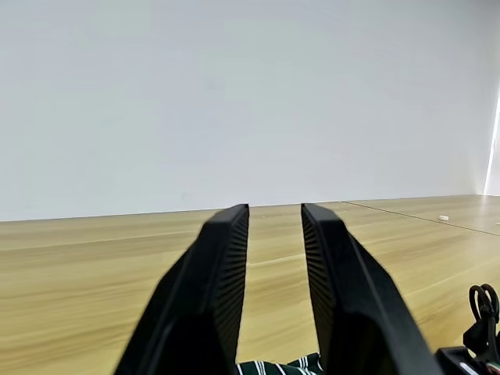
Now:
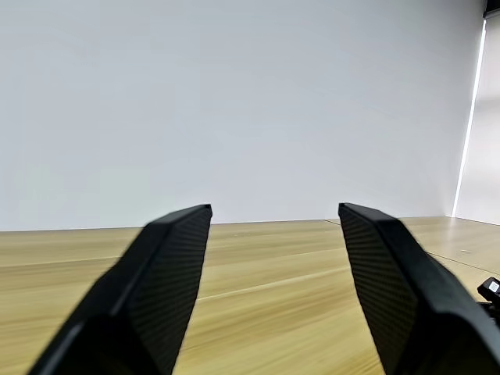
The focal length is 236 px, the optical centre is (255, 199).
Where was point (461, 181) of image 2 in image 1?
[494, 156]
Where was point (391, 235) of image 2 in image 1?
on the gripper
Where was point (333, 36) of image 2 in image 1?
out of view
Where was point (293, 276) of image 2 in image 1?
hidden
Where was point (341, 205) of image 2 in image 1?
on the gripper
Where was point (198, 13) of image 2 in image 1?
out of view
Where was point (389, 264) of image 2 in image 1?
on the gripper
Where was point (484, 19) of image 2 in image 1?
out of view
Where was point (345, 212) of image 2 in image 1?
on the gripper
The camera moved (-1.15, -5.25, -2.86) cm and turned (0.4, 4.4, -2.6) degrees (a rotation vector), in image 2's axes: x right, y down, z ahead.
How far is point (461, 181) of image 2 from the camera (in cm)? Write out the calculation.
Match in image 1: (494, 156)
Lens distortion: small
Corrected for the turn = (494, 156) rotated by (-0.4, -4.4, 2.6) degrees = (461, 170)
Parallax in y = 170 - 181 = -11 px
Pixels from centre = 170 - 199 = -29 px
Depth = (focal length * move down - pixels from centre * move ahead) / parallax = (236 * (-5.25) - (-29) * (-2.86)) / (-11) = (-1239 - 82.94) / (-11) = -1321.94 / (-11) = 120.2 cm
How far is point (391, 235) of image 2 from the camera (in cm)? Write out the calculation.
Match in image 1: it moves with the camera, so can't triangulate
Depth ≈ 6.5 cm
